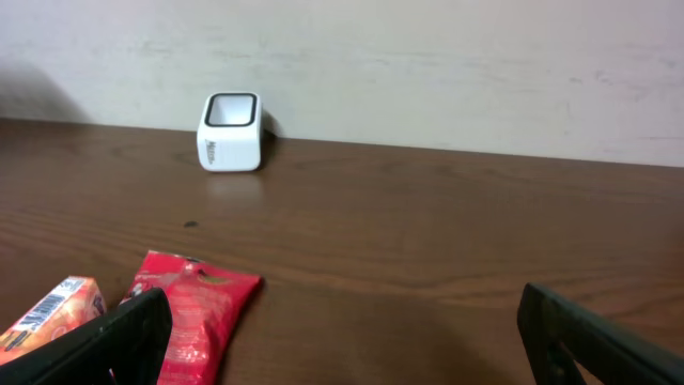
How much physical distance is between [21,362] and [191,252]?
12.43 inches

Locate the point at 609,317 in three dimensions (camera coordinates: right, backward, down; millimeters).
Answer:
(233, -295, 108)

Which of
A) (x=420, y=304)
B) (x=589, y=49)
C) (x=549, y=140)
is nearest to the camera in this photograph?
(x=420, y=304)

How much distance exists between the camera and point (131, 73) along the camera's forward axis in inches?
23.64

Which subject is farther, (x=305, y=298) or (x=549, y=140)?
(x=549, y=140)

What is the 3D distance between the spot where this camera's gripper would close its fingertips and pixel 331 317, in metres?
0.209

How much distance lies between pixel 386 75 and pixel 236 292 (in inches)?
16.07

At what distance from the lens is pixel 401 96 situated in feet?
1.840

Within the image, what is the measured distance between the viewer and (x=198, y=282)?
278 mm

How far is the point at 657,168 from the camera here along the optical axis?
54.9 centimetres

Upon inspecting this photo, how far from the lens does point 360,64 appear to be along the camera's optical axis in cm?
54.4

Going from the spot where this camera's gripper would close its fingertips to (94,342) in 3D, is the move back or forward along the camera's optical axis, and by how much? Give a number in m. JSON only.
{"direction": "back", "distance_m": 0.028}

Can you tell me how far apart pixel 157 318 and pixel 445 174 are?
18.76 inches

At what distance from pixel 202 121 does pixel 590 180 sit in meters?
0.573

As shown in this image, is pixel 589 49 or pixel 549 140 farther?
pixel 549 140

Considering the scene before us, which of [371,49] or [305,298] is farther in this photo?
[371,49]

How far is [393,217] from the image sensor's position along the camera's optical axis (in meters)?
0.417

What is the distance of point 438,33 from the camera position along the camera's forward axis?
0.509m

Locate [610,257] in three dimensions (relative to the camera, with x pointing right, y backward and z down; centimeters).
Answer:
(28.7, -36.3, 7.0)

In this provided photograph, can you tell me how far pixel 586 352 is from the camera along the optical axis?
7.1 centimetres

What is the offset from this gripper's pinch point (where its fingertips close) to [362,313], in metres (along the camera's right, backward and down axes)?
(0.021, -0.199, 0.069)

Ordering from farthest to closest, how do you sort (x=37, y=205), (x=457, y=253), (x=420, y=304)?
1. (x=37, y=205)
2. (x=457, y=253)
3. (x=420, y=304)

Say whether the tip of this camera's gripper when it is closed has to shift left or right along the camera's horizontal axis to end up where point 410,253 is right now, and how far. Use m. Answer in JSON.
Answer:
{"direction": "right", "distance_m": 0.075}

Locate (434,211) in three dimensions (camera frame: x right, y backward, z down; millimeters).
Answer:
(118, -430, 25)

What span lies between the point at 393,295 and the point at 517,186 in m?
0.287

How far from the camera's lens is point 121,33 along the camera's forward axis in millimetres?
568

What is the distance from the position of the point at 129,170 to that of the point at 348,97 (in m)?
0.353
